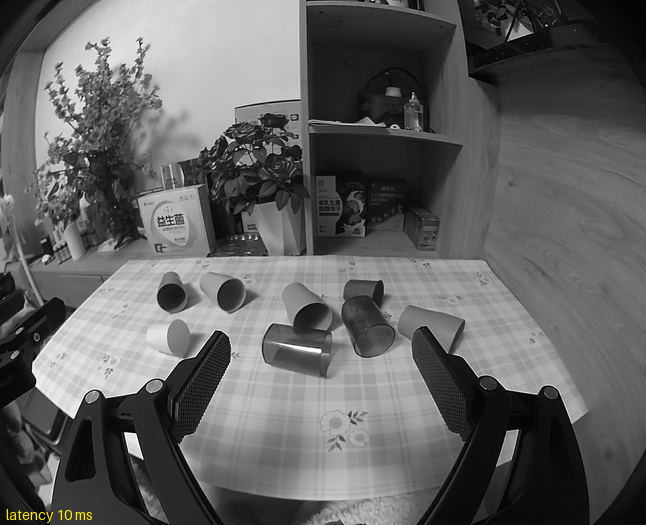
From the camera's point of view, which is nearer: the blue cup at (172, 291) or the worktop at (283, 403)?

worktop

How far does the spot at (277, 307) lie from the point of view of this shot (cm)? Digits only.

50

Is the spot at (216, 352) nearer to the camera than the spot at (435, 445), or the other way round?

spot at (216, 352)

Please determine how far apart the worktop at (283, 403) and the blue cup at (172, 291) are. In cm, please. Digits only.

38

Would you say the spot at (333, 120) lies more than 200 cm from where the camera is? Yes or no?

No

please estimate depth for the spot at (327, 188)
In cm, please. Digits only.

80

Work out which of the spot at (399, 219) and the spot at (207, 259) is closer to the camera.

spot at (207, 259)

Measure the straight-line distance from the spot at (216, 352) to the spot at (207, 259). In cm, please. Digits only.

69

